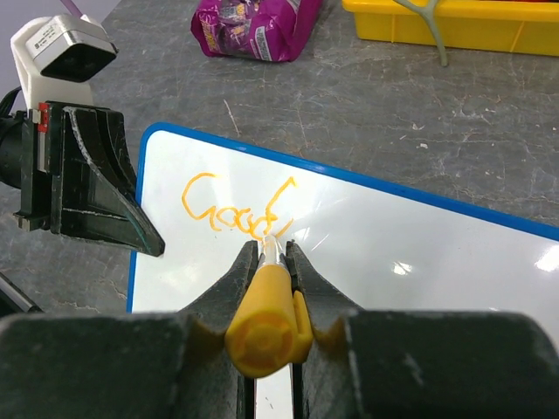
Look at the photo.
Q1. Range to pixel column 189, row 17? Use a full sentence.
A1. The z-distance from the camera to pixel column 189, row 17 is 54.7 centimetres.

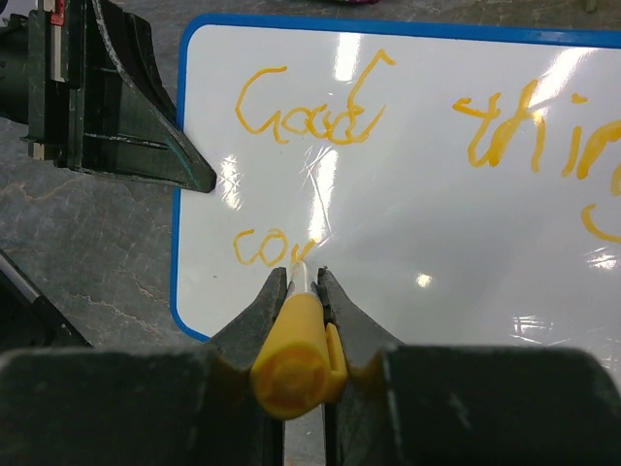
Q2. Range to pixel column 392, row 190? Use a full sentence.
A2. The z-distance from the camera to pixel column 392, row 190 is 19.0 centimetres.

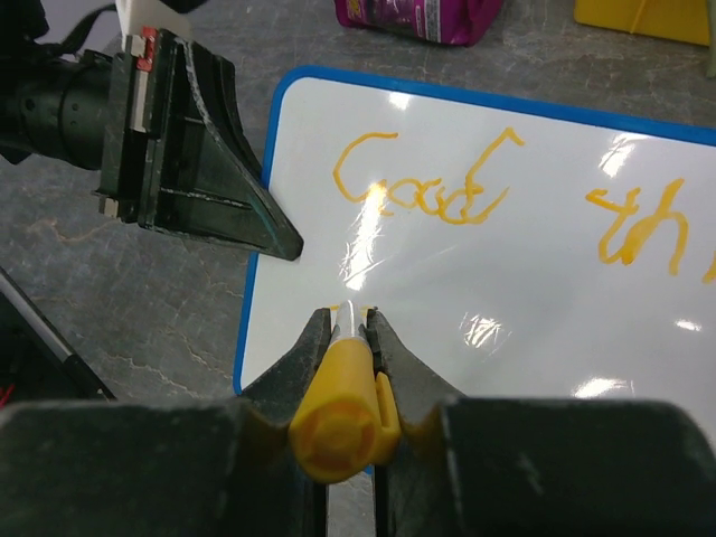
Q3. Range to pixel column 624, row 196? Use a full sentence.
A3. The z-distance from the camera to pixel column 624, row 196 is 17.7 centimetres.

